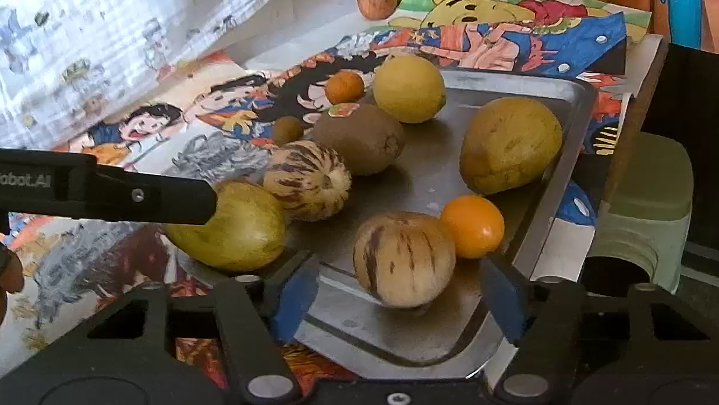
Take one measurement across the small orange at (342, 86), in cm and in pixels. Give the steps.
Physical size: about 3.6 cm
Endpoints: (325, 89), (363, 84)
Size in pixels = sqrt((363 - 325)^2 + (89 - 84)^2) = 38 px
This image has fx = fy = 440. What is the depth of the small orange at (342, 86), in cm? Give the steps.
Depth = focal length * physical size / size in pixels = 440 * 3.6 / 38 = 41.7 cm
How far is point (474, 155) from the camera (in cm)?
24.7
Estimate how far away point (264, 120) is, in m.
0.410
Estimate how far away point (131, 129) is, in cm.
43.6
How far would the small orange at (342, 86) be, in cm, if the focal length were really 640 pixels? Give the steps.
Depth = focal length * physical size / size in pixels = 640 * 3.6 / 38 = 60.6 cm
